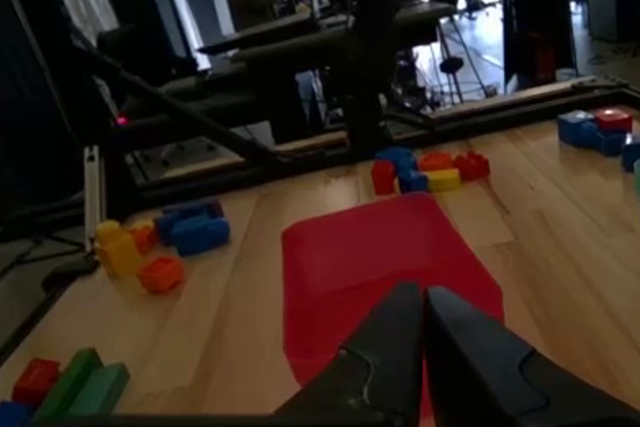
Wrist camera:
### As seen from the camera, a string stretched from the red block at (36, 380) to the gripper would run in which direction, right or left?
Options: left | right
right

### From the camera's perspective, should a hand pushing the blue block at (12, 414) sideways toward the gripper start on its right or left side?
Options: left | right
left

